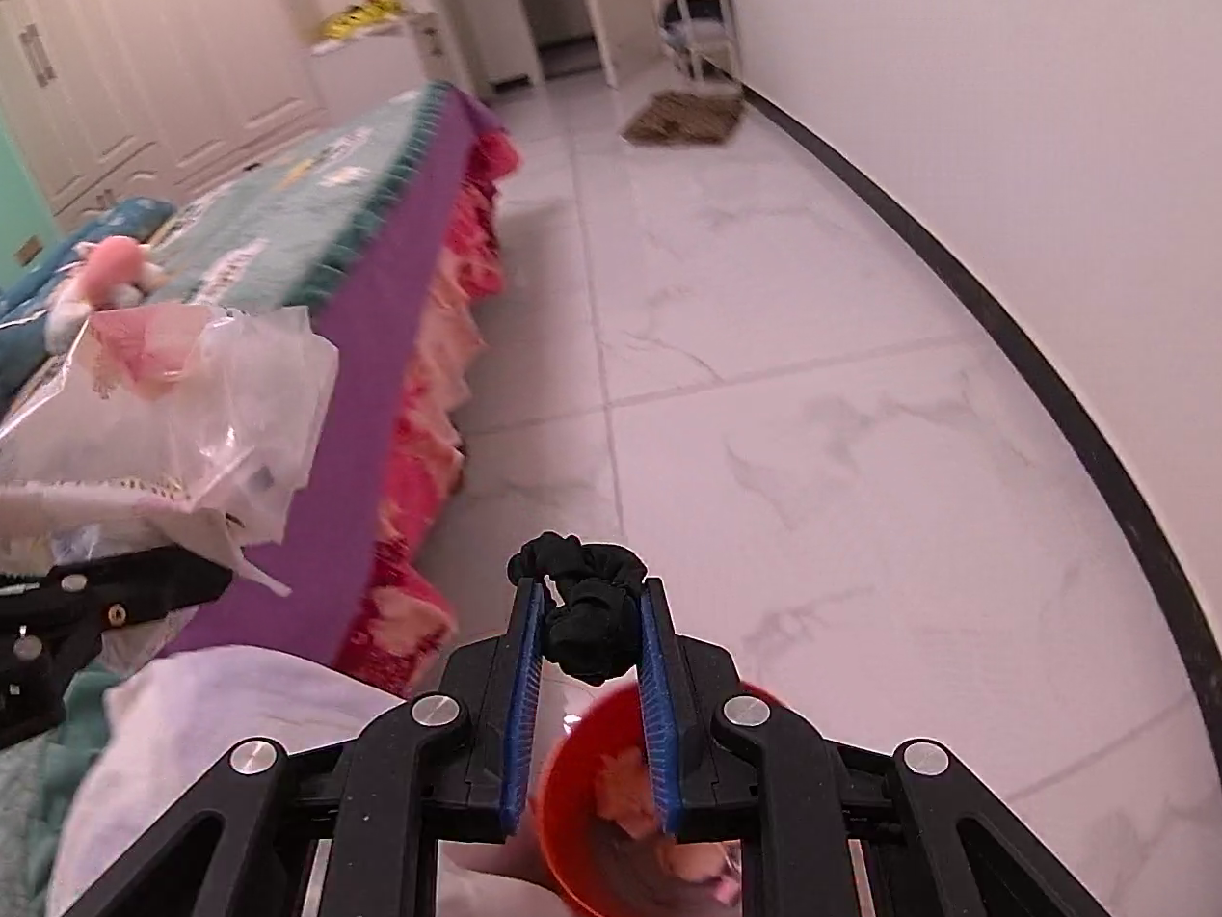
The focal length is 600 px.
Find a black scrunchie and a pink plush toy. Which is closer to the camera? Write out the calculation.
Black scrunchie: pixel (590, 637), depth ≈ 11.2 cm
Pink plush toy: pixel (119, 272), depth ≈ 69.7 cm
Comparison: 11.2 < 69.7
Answer: black scrunchie
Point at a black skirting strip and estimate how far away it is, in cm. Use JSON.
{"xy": [884, 206], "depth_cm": 128.3}
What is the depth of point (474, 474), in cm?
102.8
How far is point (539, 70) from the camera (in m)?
3.205
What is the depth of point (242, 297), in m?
0.536
